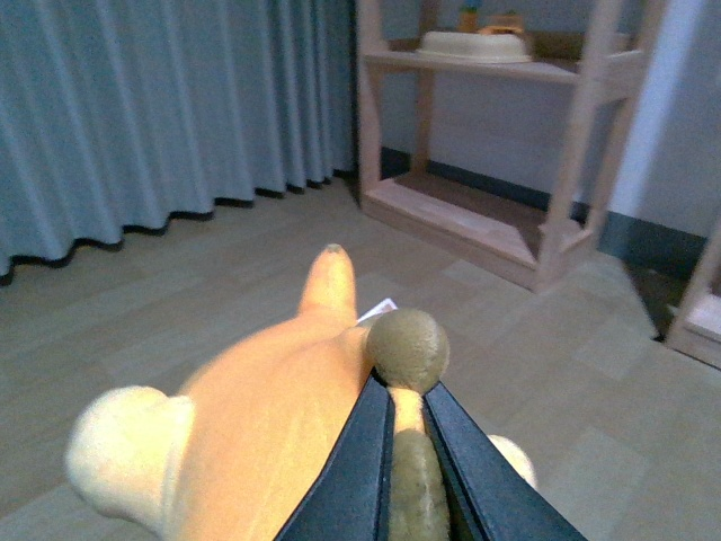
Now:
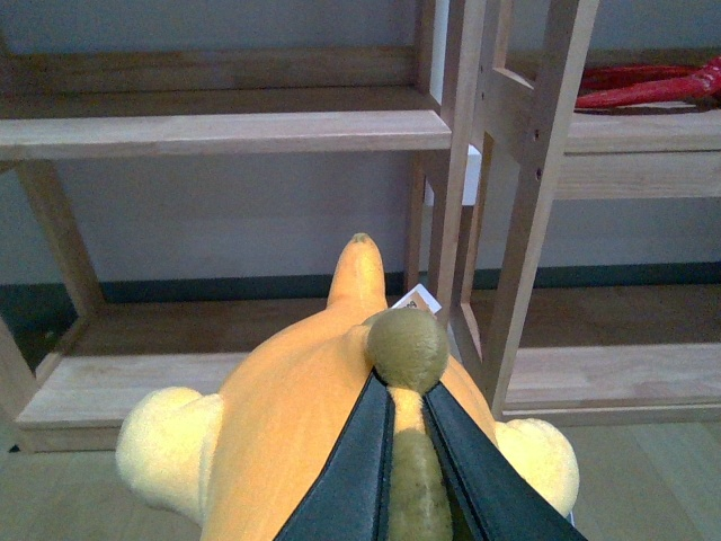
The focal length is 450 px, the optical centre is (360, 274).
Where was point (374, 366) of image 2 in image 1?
on the gripper
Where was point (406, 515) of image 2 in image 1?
moved
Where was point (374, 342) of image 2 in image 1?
moved
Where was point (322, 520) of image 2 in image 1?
on the gripper
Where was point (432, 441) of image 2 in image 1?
on the gripper
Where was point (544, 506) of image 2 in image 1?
on the gripper
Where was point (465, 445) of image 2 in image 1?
on the gripper
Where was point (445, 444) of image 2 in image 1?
on the gripper
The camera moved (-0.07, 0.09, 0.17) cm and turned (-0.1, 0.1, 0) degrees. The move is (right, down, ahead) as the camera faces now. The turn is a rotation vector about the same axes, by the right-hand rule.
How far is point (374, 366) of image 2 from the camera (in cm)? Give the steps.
Match in image 1: it moves with the camera, so can't triangulate
Depth ≈ 9.6 cm
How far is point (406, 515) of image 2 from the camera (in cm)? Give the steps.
Match in image 1: it moved, so can't triangulate
Depth ≈ 7.2 cm
